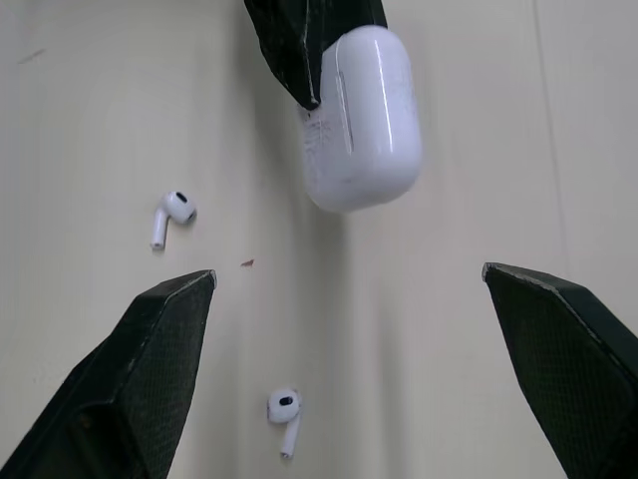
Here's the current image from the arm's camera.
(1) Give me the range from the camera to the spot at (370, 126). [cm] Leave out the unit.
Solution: 10.2
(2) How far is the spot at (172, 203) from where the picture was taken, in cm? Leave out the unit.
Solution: 18.3
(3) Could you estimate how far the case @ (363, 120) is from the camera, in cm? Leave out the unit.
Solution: 10.3
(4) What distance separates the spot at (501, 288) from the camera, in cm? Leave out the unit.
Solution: 9.4
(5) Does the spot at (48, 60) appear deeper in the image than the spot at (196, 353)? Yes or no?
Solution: Yes.
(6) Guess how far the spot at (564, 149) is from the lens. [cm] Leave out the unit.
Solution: 29.0
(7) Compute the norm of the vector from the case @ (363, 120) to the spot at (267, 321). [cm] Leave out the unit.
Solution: 12.4
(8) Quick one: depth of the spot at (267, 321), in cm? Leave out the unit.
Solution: 19.6
